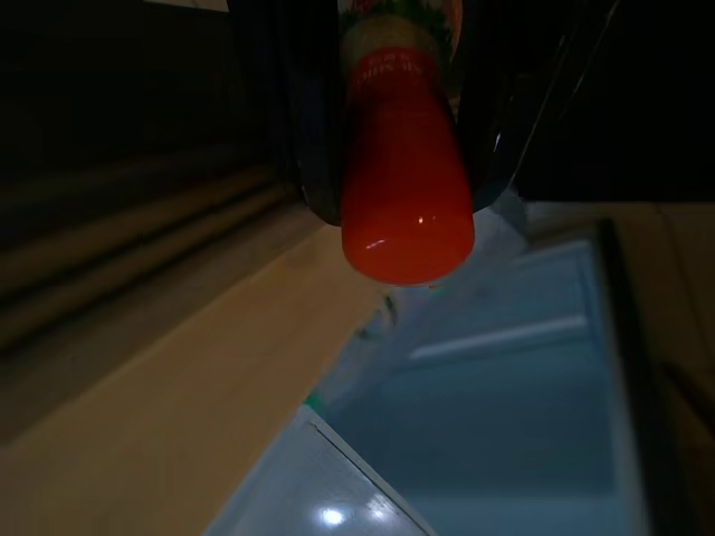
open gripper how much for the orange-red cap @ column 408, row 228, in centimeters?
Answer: 2.0 centimeters.
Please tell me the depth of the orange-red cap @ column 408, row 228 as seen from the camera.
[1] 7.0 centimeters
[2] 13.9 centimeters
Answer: 1
